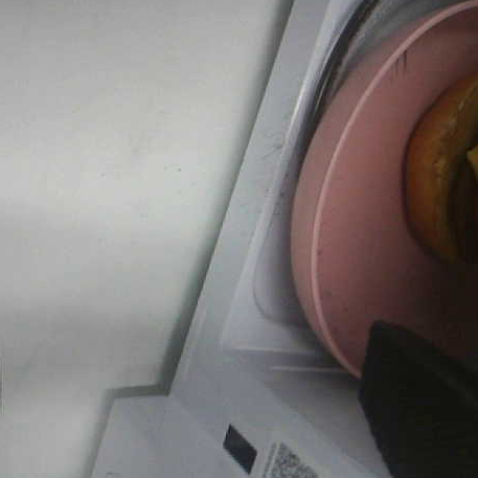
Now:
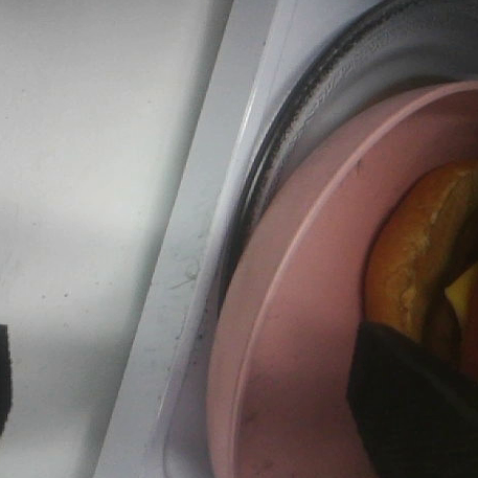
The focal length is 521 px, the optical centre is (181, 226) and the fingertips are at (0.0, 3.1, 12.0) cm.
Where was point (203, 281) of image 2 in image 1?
[287, 149]
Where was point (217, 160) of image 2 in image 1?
[299, 60]
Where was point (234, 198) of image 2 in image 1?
[313, 87]
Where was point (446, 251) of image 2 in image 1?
[469, 135]
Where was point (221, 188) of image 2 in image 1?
[302, 81]
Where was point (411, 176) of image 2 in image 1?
[444, 81]
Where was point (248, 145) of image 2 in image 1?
[323, 49]
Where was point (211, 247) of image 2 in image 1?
[295, 123]
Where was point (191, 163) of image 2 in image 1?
[278, 65]
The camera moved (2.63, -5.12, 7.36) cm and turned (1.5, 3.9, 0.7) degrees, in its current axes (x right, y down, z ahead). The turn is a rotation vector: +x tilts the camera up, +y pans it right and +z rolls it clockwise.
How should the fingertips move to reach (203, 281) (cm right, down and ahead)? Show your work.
Same point in image 1: (287, 149)
Lens distortion: small
Without the rotation = (287, 149) rotated by (-1.5, -3.9, -0.7) degrees = (249, 163)
Disparity in y = 163 - 281 = -118 px
Pixels from centre = 163 - 226 = -63 px
Depth = (focal length * move down - pixels from centre * move ahead) / disparity = (521 * (-5.12) - (-63) * 7.36) / (-118) = (-2667.52 - (-463.68)) / (-118) = -2203.84 / (-118) = 18.7 cm
Right of the camera = (x - centre x) * depth / focal length = (203 - 181) * 18.7 / 521 = 0.8 cm
Down from the camera = (y - centre y) * depth / focal length = (281 - 226) * 18.7 / 521 = 2.0 cm
From the fingertips = (right, down, depth) - fingertips = (0.8, 2.0, 18.7) - (0.0, 3.1, 12.0) = (0.8, -1.1, 6.7) cm
Between the fingers? no
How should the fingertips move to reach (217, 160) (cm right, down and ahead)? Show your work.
Same point in image 1: (299, 60)
Lens distortion: small
Without the rotation = (299, 60) rotated by (-1.5, -3.9, -0.7) degrees = (260, 76)
Disparity in y = 76 - 160 = -84 px
Pixels from centre = 76 - 226 = -150 px
Depth = (focal length * move down - pixels from centre * move ahead) / disparity = (521 * (-5.12) - (-150) * 7.36) / (-84) = (-2667.52 - (-1104)) / (-84) = -1563.52 / (-84) = 18.6 cm
Right of the camera = (x - centre x) * depth / focal length = (217 - 181) * 18.6 / 521 = 1.3 cm
Down from the camera = (y - centre y) * depth / focal length = (160 - 226) * 18.6 / 521 = -2.4 cm
From the fingertips = (right, down, depth) - fingertips = (1.3, -2.4, 18.6) - (0.0, 3.1, 12.0) = (1.3, -5.5, 6.6) cm
Between the fingers? no
